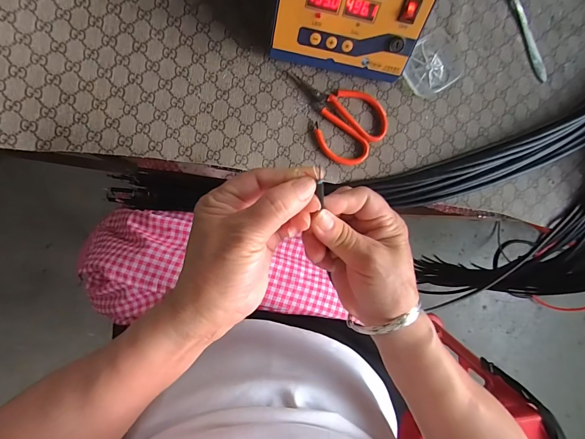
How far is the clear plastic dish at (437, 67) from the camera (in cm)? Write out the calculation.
Endpoints: (405, 81), (456, 45)
True span ≈ 7.0 cm
Span in the image = √((456 − 405)² + (81 − 45)²) = 62 px
Focal length ≈ 330 px
Depth = focal length × true span ÷ span in the image = 330 × 7.0 ÷ 62 = 37.3 cm
